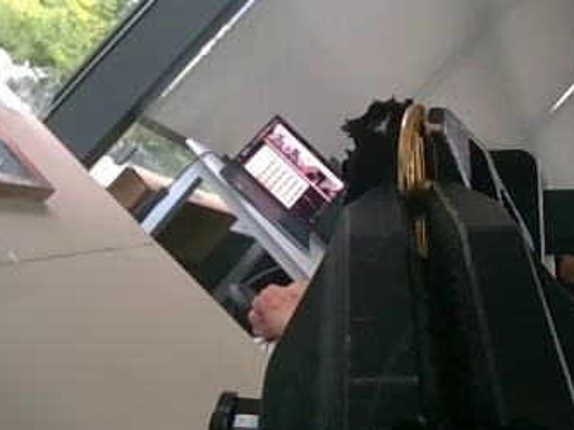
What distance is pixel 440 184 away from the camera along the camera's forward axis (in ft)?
0.30

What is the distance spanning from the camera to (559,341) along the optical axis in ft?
0.21

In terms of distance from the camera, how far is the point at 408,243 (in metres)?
0.08

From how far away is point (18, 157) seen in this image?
62.3cm

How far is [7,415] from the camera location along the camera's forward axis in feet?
1.21

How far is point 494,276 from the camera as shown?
0.224ft

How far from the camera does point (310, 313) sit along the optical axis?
7.1 cm

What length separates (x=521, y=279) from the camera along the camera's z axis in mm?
68

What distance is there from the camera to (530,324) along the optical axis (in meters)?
0.06
